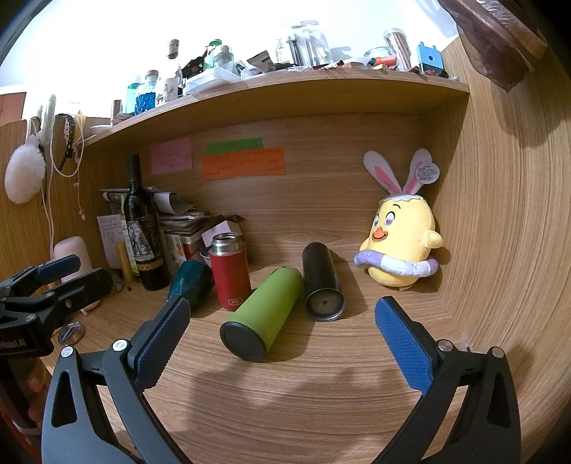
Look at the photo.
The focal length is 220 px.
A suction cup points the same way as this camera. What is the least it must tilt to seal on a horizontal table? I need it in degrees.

73

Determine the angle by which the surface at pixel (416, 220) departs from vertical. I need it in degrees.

35

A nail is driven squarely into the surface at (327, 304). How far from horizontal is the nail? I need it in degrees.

0

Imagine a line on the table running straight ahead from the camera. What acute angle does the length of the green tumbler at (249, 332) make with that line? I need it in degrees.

28

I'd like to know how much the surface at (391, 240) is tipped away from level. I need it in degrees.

61

